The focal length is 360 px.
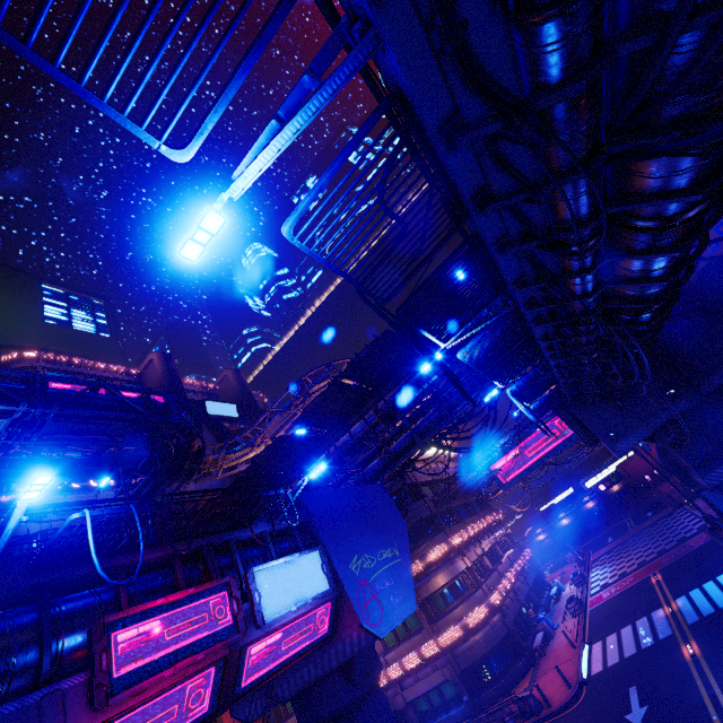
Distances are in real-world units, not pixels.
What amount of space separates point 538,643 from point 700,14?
33934 mm

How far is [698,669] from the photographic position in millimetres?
14992

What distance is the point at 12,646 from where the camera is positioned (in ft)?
23.5

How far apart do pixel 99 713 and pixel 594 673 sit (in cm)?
2409

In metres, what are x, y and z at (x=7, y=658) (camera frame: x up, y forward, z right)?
(-5.76, 7.02, -6.88)

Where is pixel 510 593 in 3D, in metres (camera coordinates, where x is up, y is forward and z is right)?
(-20.09, 31.28, 12.85)

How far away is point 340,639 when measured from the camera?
13.5 m

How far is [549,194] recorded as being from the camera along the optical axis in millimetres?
6074

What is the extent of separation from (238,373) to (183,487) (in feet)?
89.9

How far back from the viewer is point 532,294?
32.6 ft

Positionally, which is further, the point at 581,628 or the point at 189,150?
the point at 581,628

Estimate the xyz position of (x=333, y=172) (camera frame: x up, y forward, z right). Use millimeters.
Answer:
(2407, 4598, -352)

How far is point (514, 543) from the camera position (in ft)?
135

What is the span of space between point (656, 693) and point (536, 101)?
22928mm

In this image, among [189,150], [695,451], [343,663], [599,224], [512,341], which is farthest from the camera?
[695,451]

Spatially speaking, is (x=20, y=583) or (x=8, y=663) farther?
(x=20, y=583)

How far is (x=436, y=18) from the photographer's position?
368 centimetres

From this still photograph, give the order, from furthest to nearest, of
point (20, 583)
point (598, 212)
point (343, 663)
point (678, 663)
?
point (678, 663) > point (343, 663) > point (20, 583) > point (598, 212)

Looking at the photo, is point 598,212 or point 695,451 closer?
point 598,212

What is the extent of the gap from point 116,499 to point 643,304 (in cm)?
1568

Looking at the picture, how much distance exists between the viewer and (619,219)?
6918 mm

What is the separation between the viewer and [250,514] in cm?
1200

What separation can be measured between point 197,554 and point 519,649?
26.7 m
